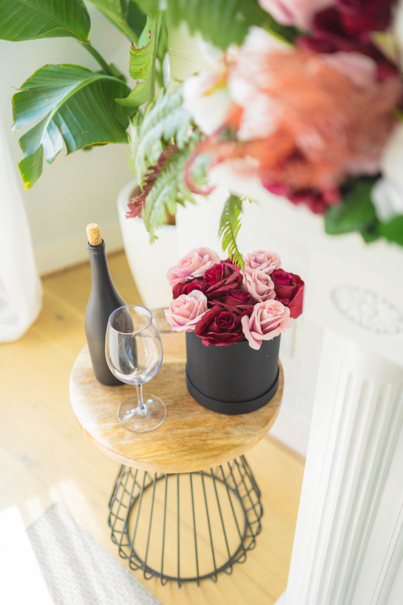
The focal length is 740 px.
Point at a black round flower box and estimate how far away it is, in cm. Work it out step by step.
Location: (232, 374)
Endpoints: (186, 371), (278, 378)
Size in the image = √((278 - 186)² + (378 - 371)²) = 92 px
True size ≈ 15.7 cm
Depth = focal length × true size / size in the image = 740 × 15.7 / 92 = 126.3 cm
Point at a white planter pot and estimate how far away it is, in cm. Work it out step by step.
Location: (147, 253)
Endpoints: (125, 185), (164, 306)
Size in the image = √((164 - 125)² + (306 - 185)²) = 127 px
True size ≈ 33.9 cm
Depth = focal length × true size / size in the image = 740 × 33.9 / 127 = 197.5 cm
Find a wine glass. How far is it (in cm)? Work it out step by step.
Location: (135, 363)
Endpoints: (128, 305), (144, 431)
Size in the image = √((144 - 128)² + (431 - 305)²) = 127 px
True size ≈ 21.5 cm
Depth = focal length × true size / size in the image = 740 × 21.5 / 127 = 125.3 cm
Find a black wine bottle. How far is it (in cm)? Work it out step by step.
Location: (100, 306)
Endpoints: (96, 224), (103, 383)
Size in the image = √((103 - 96)² + (383 - 224)²) = 159 px
True size ≈ 28.4 cm
Depth = focal length × true size / size in the image = 740 × 28.4 / 159 = 132.2 cm
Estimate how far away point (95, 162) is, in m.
2.437
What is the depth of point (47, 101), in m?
1.657
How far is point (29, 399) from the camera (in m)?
2.011
